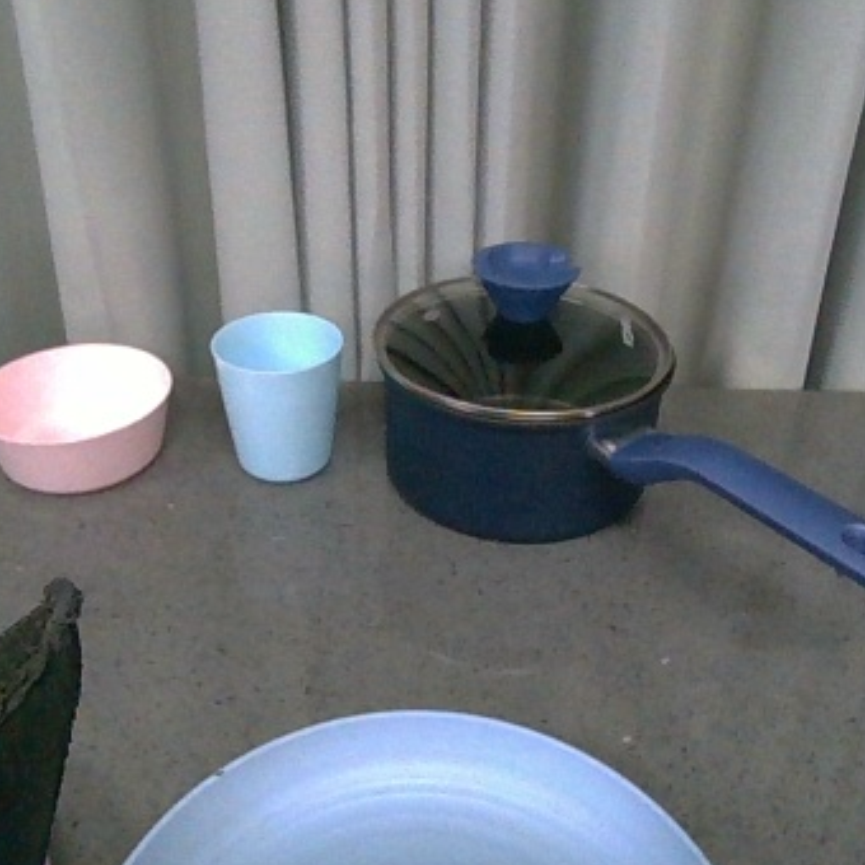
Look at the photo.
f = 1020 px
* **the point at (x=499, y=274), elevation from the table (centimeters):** 13.0
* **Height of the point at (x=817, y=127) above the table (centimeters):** 19.0
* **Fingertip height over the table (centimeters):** 27.9
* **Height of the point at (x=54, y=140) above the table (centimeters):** 17.6
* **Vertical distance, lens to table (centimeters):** 34.9
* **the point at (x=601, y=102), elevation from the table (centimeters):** 19.2
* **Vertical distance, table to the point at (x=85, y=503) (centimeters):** 0.0
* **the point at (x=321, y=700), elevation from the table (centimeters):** 0.0
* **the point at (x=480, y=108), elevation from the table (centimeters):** 19.1
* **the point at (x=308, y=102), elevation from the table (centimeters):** 19.9
